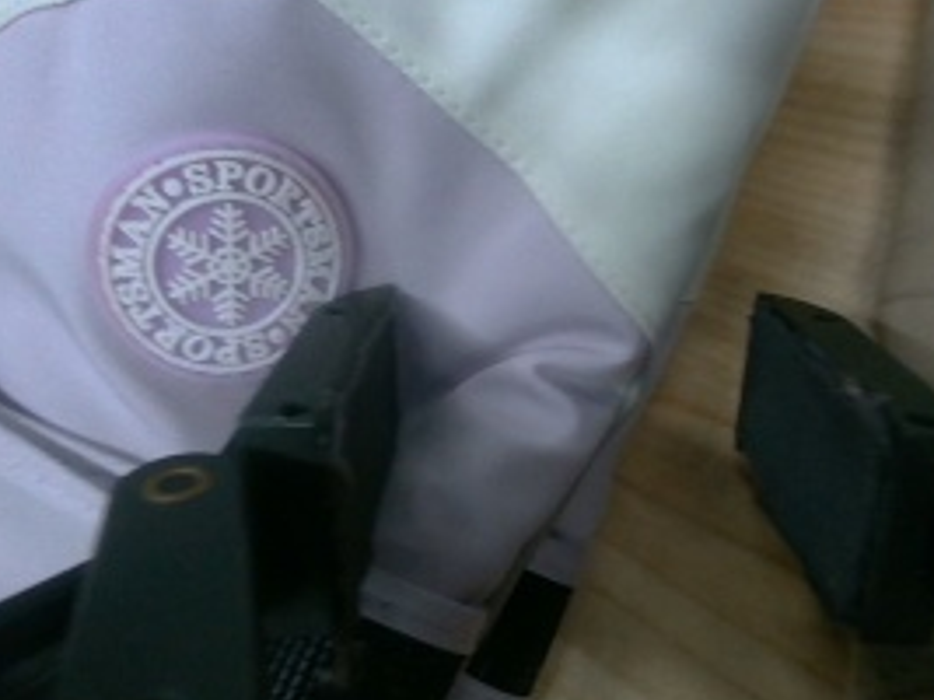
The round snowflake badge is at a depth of 3.7 inches.
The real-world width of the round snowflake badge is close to 1.3 inches.
